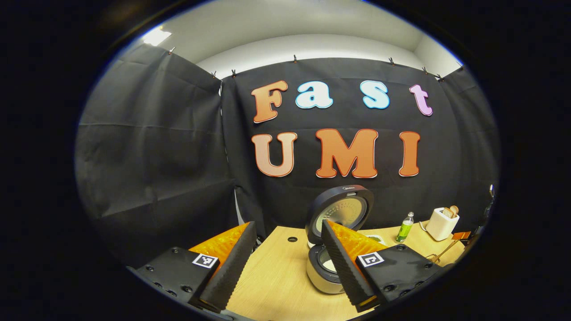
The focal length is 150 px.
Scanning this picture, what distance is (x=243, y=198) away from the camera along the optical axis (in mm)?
1056

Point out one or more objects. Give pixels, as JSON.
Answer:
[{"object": "open rice cooker", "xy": [322, 273]}]

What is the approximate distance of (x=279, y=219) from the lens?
978mm

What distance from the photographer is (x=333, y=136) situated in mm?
767

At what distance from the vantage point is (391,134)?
65.8 centimetres

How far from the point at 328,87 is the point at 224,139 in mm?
857

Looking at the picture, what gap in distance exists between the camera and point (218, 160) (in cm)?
92.9

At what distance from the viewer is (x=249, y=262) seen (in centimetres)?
47.0

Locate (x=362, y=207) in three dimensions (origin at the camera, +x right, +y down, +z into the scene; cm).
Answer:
(25.6, 16.8, 40.5)

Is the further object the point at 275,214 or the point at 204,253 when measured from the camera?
the point at 275,214

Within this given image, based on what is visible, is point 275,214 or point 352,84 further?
point 275,214

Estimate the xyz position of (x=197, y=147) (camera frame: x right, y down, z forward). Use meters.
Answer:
(-0.542, -0.103, 0.748)

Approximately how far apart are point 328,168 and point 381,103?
0.58 m

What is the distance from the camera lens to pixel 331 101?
0.76 m

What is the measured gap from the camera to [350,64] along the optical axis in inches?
27.21

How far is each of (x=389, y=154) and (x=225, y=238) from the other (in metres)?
0.88

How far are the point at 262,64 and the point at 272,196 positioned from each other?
3.888ft

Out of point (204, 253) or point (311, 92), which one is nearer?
point (204, 253)
